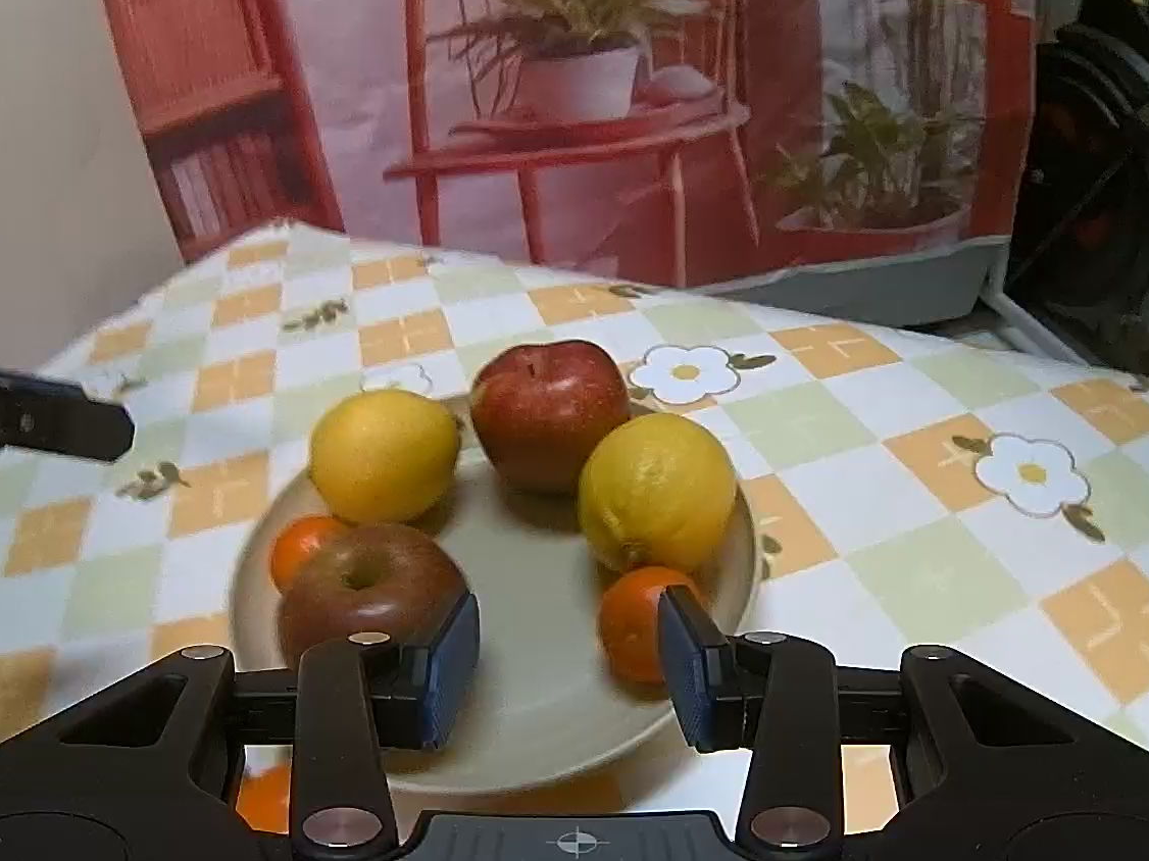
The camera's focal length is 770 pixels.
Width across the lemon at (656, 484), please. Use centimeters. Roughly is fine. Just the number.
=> 5
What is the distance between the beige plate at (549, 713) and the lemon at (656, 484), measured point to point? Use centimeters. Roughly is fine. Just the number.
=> 8
